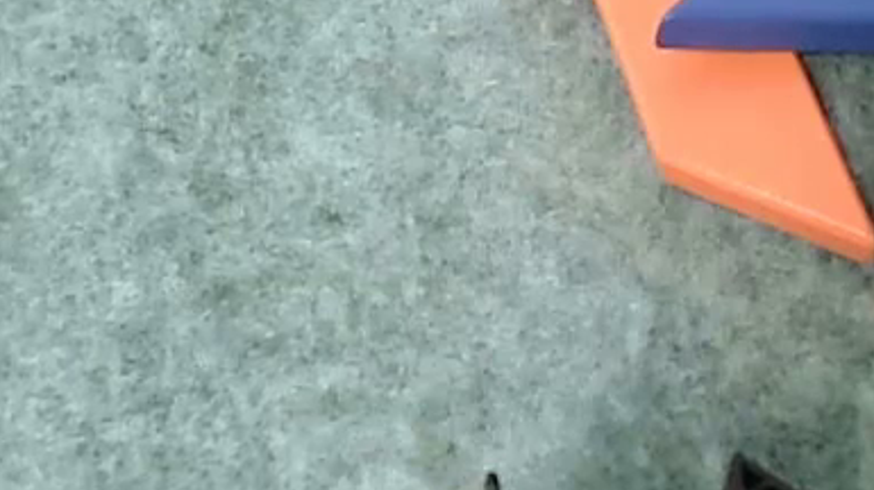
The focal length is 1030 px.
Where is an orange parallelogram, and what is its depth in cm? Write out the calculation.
Location: (738, 134)
Opposite edges: (641, 122), (795, 55)
Apparent size = sqrt((795 - 641)^2 + (122 - 55)^2) = 168 px
Physical size: about 2.4 cm
Depth = focal length * physical size / apparent size = 1030 * 2.4 / 168 = 14.7 cm
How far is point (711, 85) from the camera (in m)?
0.146
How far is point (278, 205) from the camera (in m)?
0.153
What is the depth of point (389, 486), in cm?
14.4
